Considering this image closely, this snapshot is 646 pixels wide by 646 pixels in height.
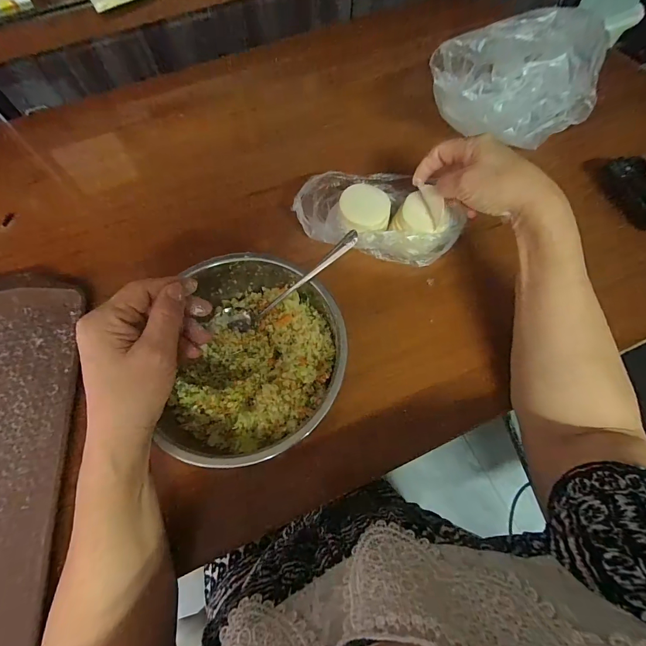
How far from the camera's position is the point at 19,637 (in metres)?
0.29

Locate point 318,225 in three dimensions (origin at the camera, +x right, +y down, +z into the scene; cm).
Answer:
(-0.7, -12.2, 42.6)

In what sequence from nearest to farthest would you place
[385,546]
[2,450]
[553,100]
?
[385,546], [2,450], [553,100]

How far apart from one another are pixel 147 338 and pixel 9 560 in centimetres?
26.6

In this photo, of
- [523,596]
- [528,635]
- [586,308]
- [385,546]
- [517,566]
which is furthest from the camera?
[586,308]

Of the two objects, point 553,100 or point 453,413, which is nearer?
point 453,413

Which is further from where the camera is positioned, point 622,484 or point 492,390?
point 492,390

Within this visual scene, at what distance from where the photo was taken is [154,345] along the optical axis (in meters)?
0.23

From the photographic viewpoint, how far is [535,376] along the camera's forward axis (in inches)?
13.02

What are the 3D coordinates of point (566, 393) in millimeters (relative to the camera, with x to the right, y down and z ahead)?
(212, 60, 314)

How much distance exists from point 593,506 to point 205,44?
0.93m

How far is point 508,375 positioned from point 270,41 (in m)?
0.81

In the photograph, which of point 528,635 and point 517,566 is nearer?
point 528,635

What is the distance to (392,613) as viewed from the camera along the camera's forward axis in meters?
0.21

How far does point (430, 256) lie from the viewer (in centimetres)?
41.4

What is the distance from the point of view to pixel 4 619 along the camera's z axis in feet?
0.96

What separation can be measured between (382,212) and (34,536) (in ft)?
1.56

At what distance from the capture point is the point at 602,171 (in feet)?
1.54

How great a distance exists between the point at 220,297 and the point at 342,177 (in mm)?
216

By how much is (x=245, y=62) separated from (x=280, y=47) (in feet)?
0.28

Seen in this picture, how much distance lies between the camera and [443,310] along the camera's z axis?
1.301 feet

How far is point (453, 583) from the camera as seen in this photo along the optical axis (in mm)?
222

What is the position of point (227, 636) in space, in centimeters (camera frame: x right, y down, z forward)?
(-6.4, 20.6, 23.6)
